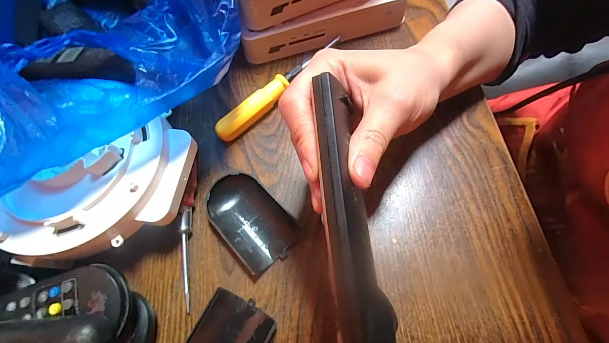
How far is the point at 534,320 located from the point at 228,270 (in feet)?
0.733

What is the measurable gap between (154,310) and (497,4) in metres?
0.354

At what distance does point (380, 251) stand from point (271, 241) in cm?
8.7

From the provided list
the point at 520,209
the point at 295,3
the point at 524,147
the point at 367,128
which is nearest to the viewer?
the point at 367,128

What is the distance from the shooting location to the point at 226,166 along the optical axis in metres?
0.265

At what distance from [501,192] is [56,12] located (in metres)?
0.509

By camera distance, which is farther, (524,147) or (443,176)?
(524,147)

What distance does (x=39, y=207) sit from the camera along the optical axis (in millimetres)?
198

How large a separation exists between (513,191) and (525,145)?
0.552ft

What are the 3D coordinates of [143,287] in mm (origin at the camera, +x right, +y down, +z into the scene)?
(-127, 91, 227)

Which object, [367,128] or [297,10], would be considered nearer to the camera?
[367,128]

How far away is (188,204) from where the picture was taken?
23.9 centimetres

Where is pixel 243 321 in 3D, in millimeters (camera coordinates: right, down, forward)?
(-44, 109, 211)

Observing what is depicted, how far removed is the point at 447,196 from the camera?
0.239 metres

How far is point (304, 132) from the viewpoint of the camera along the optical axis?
0.136 metres

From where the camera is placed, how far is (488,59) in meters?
0.227

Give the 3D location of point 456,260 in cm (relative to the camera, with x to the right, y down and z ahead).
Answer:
(11.6, 6.8, 22.0)

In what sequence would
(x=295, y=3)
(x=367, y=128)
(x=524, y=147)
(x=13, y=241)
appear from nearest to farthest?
(x=367, y=128) → (x=13, y=241) → (x=295, y=3) → (x=524, y=147)

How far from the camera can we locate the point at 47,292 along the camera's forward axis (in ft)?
0.590

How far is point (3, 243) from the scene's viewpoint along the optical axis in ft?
0.621

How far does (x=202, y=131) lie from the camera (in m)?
0.279

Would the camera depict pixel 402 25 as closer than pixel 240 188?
No

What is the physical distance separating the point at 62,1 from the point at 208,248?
376mm
